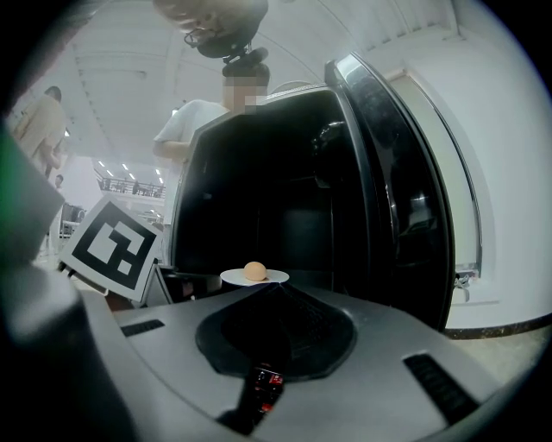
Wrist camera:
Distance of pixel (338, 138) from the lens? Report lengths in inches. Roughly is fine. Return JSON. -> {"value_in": 7}
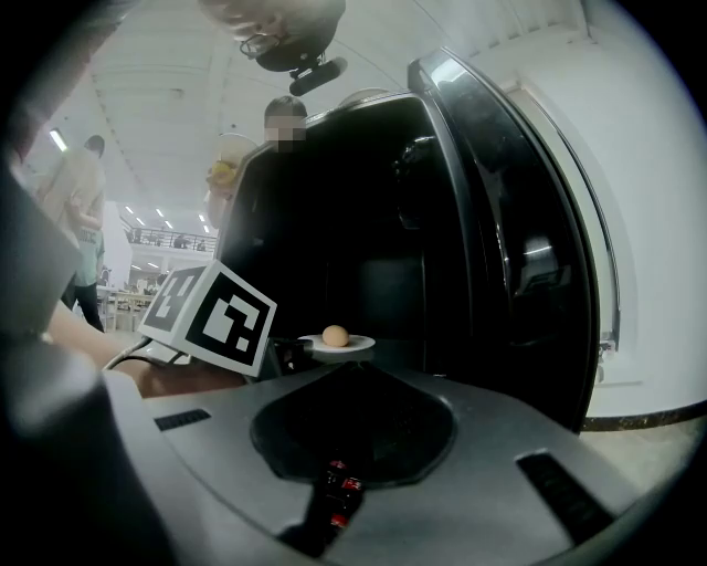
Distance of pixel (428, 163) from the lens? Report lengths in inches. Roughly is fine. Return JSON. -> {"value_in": 7}
